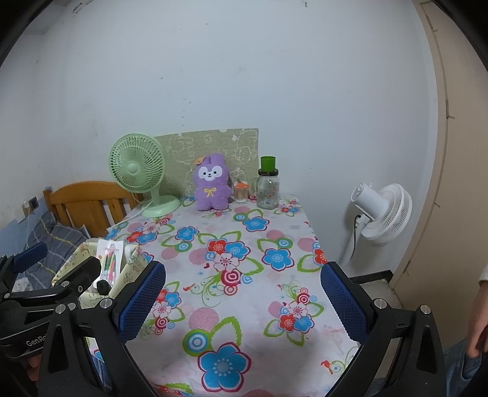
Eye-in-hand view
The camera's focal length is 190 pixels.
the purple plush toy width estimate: 0.124 m.
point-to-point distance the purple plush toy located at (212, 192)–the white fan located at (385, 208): 0.695 m.
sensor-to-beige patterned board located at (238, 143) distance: 0.722 m.
